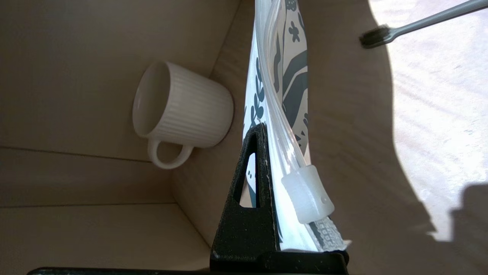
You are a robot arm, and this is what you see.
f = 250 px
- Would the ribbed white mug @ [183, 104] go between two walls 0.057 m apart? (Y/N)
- N.
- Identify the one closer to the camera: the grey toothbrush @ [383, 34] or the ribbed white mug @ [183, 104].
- The nearer one is the grey toothbrush.
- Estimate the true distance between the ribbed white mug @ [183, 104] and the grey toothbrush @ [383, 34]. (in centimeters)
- It comes to 19.8 cm.
